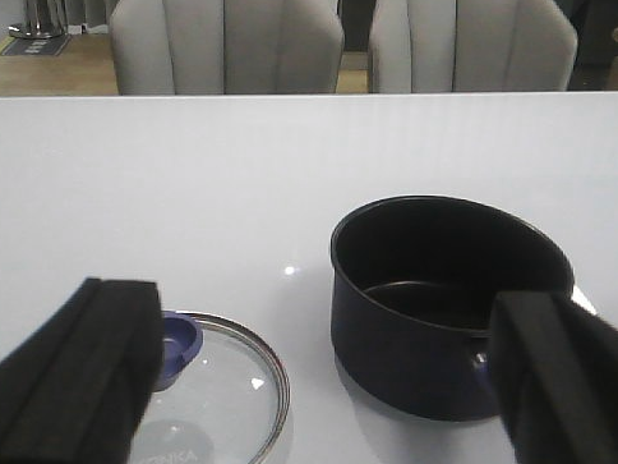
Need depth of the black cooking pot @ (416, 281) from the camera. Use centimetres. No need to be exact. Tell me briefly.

54cm from the camera.

